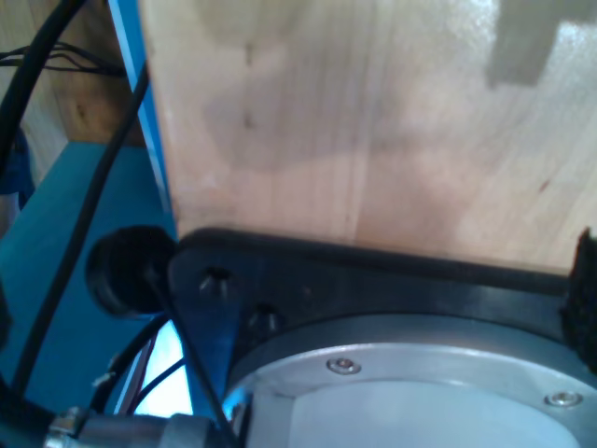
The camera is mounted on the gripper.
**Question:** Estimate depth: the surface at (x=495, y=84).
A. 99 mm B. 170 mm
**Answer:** A

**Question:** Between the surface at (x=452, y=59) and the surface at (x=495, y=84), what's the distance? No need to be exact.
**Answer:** 9 mm

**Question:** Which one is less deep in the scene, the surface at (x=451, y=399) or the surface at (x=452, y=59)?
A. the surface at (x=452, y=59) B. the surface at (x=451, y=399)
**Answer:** A

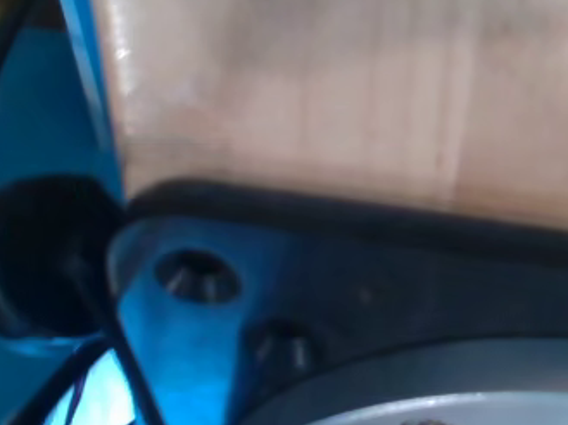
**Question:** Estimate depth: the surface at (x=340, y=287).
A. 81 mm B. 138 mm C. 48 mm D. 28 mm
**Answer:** B

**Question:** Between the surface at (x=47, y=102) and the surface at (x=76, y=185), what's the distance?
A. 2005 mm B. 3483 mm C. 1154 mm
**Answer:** C

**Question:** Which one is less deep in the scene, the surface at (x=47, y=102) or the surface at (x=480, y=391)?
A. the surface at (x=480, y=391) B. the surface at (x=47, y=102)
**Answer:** A

